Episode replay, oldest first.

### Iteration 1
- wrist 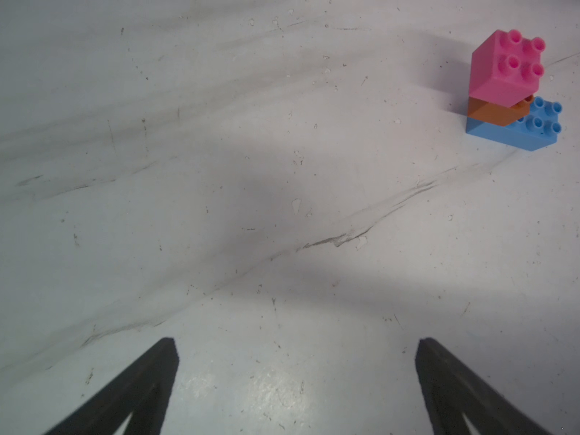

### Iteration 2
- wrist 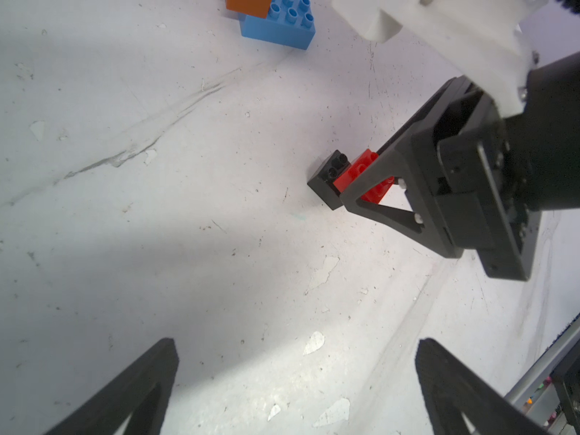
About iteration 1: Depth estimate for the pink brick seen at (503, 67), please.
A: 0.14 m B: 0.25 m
A
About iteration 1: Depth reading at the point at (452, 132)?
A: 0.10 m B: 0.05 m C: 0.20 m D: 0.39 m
C

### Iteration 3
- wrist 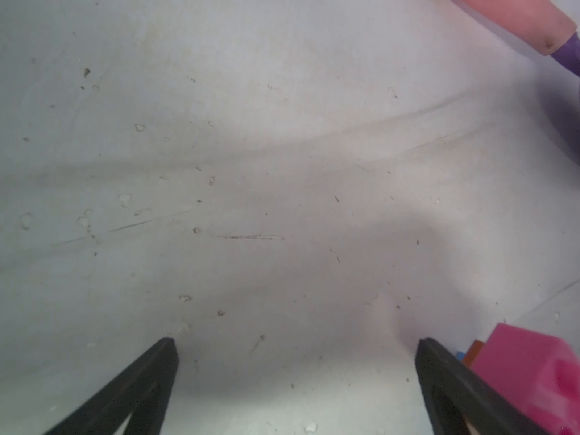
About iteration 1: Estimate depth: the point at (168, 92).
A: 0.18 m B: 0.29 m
A

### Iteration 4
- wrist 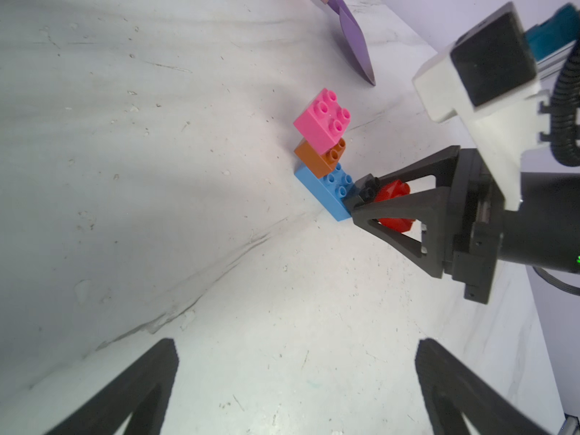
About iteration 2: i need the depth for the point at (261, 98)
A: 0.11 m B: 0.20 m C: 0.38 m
B
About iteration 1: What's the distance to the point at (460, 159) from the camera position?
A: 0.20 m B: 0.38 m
A
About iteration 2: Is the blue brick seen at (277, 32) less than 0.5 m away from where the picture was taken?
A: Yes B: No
A
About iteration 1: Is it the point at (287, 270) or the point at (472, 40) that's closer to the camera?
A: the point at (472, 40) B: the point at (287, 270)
B
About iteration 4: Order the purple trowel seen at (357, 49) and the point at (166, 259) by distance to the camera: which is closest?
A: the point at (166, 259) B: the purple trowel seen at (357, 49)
A
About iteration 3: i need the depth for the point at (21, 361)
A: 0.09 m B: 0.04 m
A
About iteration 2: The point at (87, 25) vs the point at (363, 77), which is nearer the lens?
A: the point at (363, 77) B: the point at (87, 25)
B
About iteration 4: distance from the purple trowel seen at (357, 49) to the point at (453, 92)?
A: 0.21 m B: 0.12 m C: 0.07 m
A
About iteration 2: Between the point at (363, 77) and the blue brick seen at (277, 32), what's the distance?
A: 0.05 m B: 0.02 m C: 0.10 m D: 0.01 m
C
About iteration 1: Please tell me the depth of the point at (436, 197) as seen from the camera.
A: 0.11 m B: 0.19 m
B
